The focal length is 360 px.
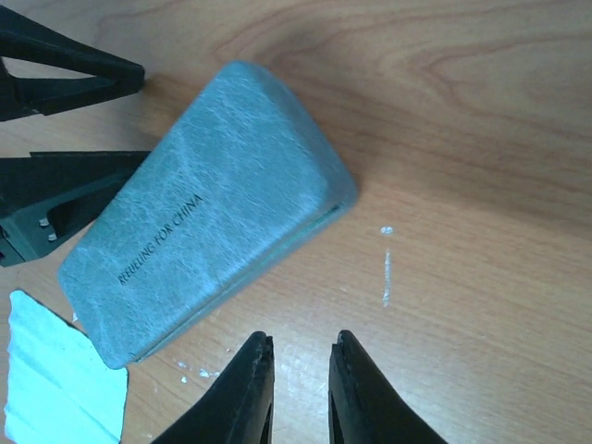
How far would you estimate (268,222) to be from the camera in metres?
0.127

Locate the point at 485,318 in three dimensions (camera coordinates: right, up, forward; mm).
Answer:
(69, -36, 132)

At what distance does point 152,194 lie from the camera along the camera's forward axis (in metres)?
0.152

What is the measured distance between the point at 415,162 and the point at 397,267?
1.65 inches

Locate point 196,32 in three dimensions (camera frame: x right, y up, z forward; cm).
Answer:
(-4.9, 9.2, 17.7)

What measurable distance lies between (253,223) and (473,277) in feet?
0.271

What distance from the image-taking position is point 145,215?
6.08 inches

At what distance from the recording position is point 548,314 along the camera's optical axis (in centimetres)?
12.3

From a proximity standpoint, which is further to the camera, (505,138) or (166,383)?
(166,383)

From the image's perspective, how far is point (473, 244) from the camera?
0.430 feet

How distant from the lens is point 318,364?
0.165m

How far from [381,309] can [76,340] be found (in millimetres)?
219

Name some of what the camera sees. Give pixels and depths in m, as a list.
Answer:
- light-blue cloth (55, 389): 0.268 m

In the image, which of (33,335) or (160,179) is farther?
(33,335)

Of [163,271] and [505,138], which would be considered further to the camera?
[163,271]

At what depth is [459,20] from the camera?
12.6cm

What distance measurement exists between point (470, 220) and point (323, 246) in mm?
59

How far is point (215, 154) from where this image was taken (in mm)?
135
